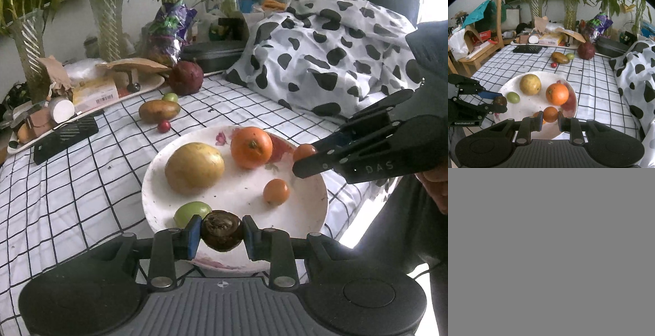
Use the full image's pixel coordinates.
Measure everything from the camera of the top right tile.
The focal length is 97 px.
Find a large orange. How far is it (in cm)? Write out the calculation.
Location: (557, 94)
Edges: (547, 87), (567, 100)
Size in pixels = sqrt((567 - 547)**2 + (100 - 87)**2) = 24 px
Real size ~ 5.1 cm
Distance from the camera = focal length * real size / size in pixels = 97 * 5.1 / 24 = 20.6 cm
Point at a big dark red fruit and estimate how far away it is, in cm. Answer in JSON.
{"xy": [586, 50], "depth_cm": 34.0}
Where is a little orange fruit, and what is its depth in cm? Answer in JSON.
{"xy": [550, 114], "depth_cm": 13.3}
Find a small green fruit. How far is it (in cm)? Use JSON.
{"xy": [570, 56], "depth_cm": 36.4}
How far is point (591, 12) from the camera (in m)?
0.688
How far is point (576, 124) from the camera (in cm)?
8.2
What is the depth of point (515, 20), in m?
0.828
